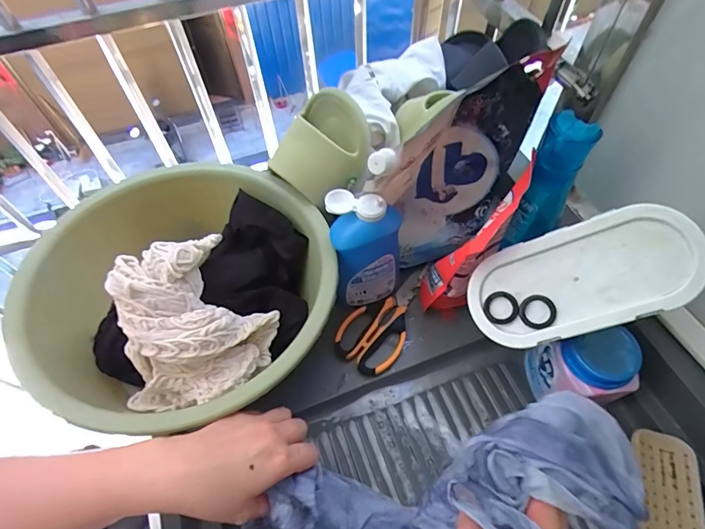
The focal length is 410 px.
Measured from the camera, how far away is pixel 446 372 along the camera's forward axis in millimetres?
545

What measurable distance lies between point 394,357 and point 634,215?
1.017ft

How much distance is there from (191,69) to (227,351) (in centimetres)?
104.7

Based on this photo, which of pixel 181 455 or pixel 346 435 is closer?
pixel 181 455

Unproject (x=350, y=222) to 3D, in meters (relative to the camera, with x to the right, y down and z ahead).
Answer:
(-0.002, -0.047, 0.453)

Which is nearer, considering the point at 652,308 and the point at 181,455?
the point at 181,455

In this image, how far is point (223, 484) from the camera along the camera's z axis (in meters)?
0.33

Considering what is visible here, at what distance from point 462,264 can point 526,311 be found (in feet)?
0.27

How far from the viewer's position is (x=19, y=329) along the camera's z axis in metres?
0.47

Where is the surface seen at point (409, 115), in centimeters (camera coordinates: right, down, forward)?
(7.1, -18.6, 51.2)

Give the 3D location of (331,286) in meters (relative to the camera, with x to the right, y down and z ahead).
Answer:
(-0.023, 0.025, 0.450)

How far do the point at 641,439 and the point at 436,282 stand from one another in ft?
0.93

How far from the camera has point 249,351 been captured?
0.46 metres

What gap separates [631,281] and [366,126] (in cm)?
32.0

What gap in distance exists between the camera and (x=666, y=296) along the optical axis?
0.37 m

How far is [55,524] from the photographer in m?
0.29

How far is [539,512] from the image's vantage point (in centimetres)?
23.4

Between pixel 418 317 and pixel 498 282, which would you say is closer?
pixel 498 282

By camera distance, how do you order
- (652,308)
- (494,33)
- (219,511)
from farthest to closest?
1. (494,33)
2. (652,308)
3. (219,511)

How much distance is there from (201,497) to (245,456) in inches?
1.65

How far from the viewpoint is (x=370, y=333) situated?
54.7 cm

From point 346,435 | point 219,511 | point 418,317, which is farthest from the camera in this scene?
point 418,317

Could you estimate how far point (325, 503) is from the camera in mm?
416
